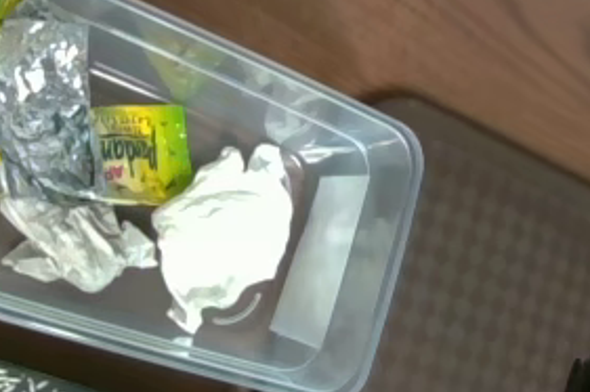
<question>I'm trying to tell which is farther from the camera, the silver foil at column 19, row 66 or the white tissue at column 221, row 225.</question>
<answer>The white tissue</answer>
<question>Width of the white tissue at column 221, row 225 greater than 50 millimeters?</question>
<answer>Yes</answer>
<question>What's the end-to-end length of the white tissue at column 221, row 225?</question>
<answer>Roughly 88 millimeters</answer>
